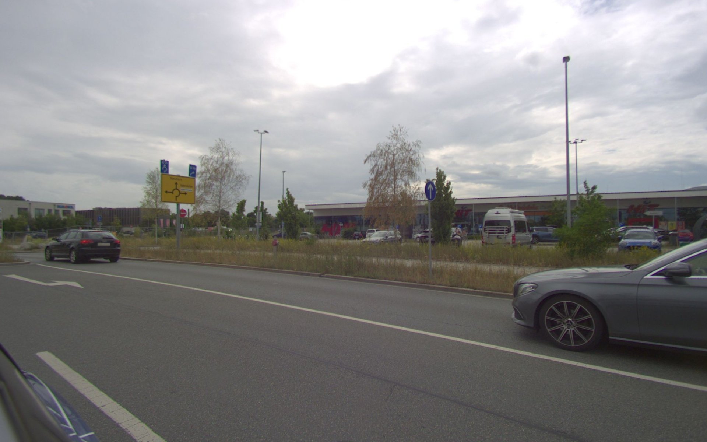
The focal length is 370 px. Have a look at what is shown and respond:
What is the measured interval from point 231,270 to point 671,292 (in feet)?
40.3

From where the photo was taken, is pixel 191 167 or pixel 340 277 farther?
pixel 191 167

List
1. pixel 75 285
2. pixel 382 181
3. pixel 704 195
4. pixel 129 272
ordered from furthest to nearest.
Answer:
pixel 704 195
pixel 382 181
pixel 129 272
pixel 75 285

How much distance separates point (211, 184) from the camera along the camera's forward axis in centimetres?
2875

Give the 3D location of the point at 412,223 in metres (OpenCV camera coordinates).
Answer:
(3.17, 0.16, 17.98)

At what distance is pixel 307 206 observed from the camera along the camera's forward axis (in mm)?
71776

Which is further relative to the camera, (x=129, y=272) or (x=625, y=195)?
(x=625, y=195)

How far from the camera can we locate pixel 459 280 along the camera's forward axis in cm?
965

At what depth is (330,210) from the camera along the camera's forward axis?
7096cm

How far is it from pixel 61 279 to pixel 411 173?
14955 mm

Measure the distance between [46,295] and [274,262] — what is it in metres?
6.38

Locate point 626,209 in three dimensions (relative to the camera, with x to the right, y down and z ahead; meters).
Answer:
(40.83, -1.41, 53.94)

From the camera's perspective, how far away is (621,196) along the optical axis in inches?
1993

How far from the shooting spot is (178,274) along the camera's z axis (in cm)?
1188

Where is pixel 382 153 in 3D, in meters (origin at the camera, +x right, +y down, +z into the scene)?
(1.73, -3.30, 18.68)

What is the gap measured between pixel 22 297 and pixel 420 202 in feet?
51.3

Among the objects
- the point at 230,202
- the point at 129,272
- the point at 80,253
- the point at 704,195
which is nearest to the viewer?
the point at 129,272

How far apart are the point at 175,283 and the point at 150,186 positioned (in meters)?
26.4

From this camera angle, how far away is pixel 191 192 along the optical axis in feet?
63.4

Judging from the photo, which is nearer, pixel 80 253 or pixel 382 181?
pixel 80 253

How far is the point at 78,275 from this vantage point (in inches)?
458

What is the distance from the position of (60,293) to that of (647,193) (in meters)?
62.5

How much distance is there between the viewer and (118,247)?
15704 mm
